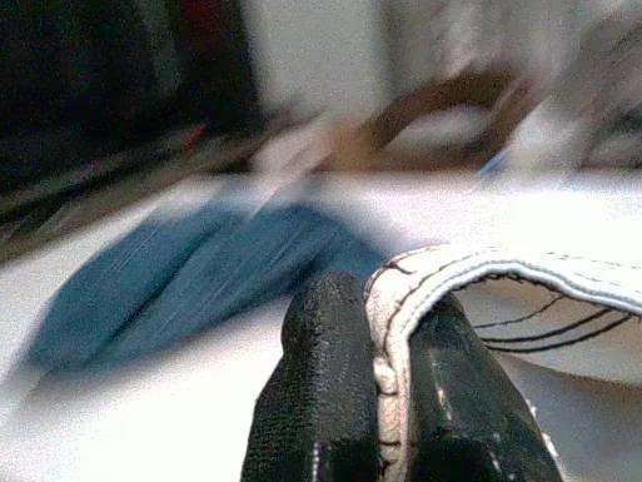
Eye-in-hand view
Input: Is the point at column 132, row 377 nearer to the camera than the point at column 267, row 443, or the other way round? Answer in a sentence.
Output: Between the point at column 267, row 443 and the point at column 132, row 377, the lens is nearest to the point at column 267, row 443.
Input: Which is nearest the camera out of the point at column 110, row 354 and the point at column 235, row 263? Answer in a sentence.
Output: Between the point at column 110, row 354 and the point at column 235, row 263, the one more in the foreground is the point at column 110, row 354.
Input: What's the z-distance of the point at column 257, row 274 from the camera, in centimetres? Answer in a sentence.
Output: From the lens, the point at column 257, row 274 is about 51.0 centimetres away.
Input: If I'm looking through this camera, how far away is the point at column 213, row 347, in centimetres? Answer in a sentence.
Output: The range from the camera to the point at column 213, row 347 is 45.7 centimetres.
